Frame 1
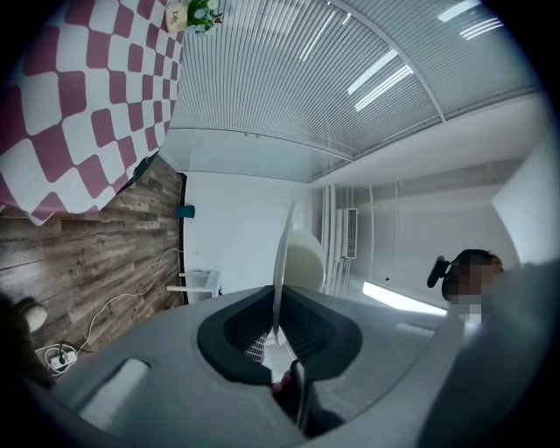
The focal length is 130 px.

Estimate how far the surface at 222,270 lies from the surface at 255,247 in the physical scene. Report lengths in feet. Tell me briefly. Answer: 2.4 ft or so.
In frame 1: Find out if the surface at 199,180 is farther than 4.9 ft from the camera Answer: yes
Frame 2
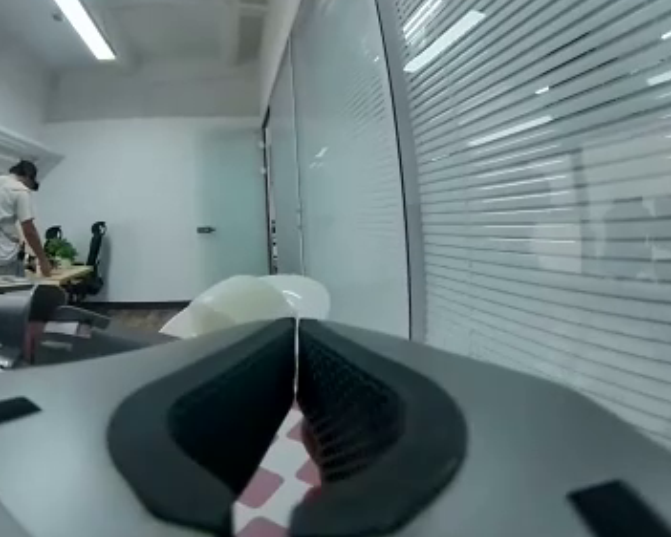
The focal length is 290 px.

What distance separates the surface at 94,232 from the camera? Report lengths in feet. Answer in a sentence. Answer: I'd estimate 9.6 ft.
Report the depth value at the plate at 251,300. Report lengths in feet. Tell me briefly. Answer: Somewhere near 0.7 ft.
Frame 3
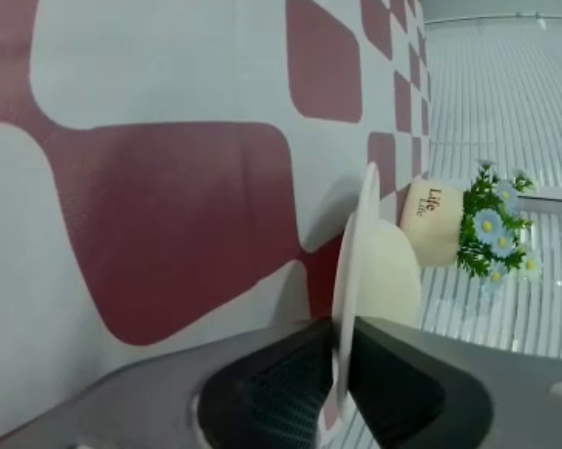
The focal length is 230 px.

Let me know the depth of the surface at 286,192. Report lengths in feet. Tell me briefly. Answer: About 0.4 ft from the camera.
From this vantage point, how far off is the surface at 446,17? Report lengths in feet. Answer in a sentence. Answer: The camera is 2.5 ft from the surface at 446,17.
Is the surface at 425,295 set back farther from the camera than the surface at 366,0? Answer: yes
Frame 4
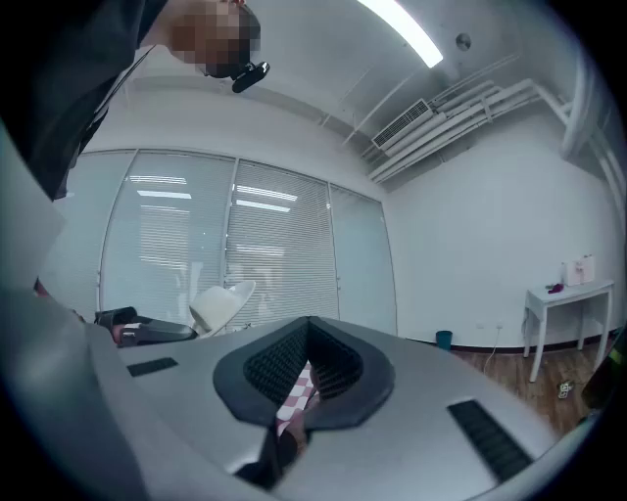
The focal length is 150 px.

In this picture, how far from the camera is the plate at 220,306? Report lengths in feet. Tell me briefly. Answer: Roughly 0.5 ft.
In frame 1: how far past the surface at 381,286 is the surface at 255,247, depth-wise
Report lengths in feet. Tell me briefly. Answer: Around 3.1 ft deeper.
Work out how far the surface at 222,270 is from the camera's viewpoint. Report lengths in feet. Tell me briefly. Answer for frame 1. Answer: 7.1 ft, roughly.
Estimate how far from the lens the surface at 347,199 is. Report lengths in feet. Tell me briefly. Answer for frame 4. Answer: Somewhere near 6.3 ft.
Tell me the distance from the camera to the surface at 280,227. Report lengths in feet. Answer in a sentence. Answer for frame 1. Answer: That's 8.0 ft.
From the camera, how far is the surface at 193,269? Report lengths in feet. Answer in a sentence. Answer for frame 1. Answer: The depth is 6.7 ft.
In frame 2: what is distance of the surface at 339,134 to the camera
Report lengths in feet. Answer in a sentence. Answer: That's 3.2 ft.
